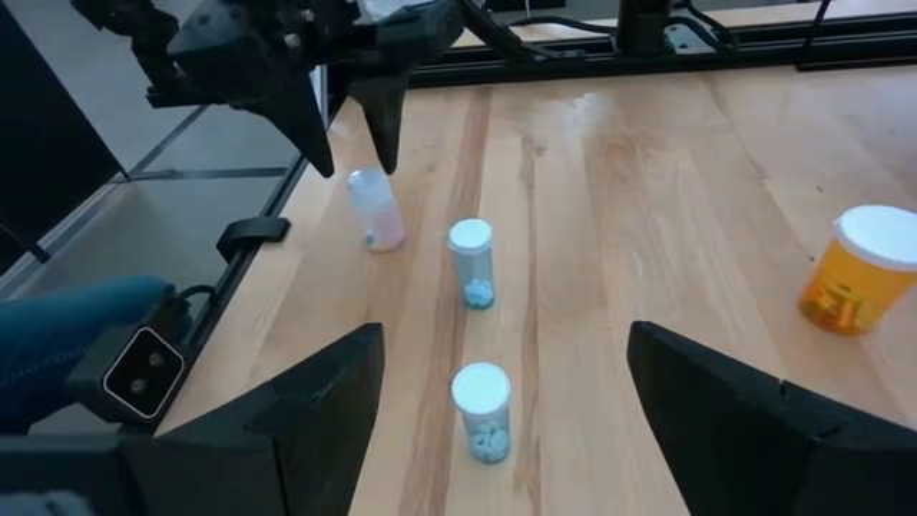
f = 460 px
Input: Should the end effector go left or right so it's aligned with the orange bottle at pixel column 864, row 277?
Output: Right.
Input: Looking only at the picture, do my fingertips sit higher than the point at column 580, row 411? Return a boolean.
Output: True.
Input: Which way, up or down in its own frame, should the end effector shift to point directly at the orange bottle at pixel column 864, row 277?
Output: Down.
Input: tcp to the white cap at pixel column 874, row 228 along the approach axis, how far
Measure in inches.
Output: 5.4in.
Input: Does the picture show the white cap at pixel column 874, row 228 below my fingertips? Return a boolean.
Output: False.
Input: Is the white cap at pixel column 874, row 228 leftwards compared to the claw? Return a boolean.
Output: False
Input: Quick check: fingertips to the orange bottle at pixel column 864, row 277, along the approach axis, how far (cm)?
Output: 13.0cm.
